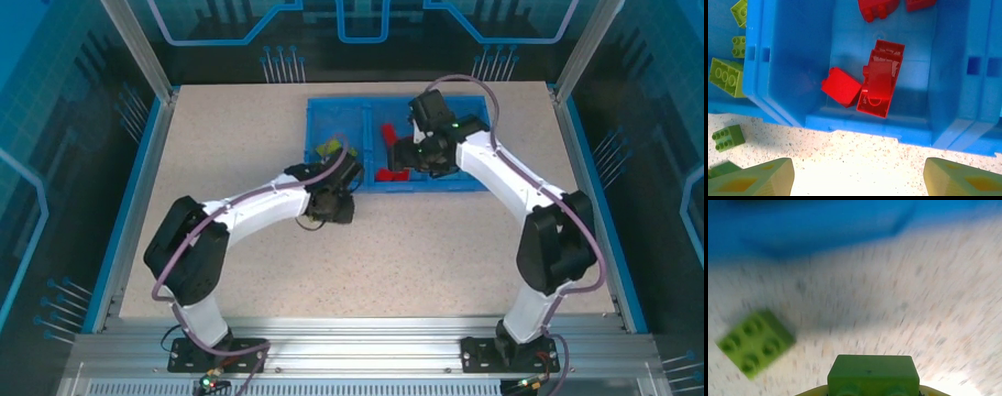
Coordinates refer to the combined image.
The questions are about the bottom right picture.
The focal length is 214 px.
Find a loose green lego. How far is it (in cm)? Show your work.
Location: (756, 343)
Endpoints: (740, 323), (773, 361)
Size in pixels = √((773 − 740)² + (361 − 323)²) = 50 px
Physical size ≈ 3.0 cm
Depth = focal length × physical size ÷ size in pixels = 214 × 3.0 ÷ 50 = 12.8 cm
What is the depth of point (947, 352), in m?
0.16
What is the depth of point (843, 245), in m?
0.14
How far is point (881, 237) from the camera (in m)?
0.14
